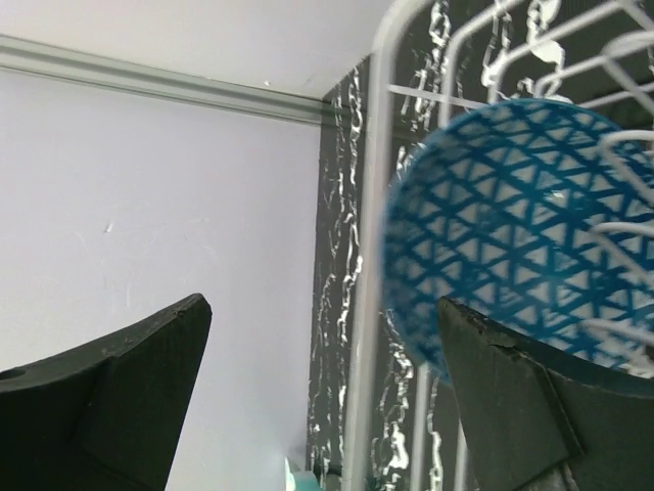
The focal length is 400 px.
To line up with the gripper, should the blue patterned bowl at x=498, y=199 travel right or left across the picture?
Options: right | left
left
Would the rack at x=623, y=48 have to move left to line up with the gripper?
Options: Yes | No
Yes
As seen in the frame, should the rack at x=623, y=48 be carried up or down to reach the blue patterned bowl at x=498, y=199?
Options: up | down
down
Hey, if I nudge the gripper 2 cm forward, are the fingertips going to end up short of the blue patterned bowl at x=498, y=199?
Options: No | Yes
Yes
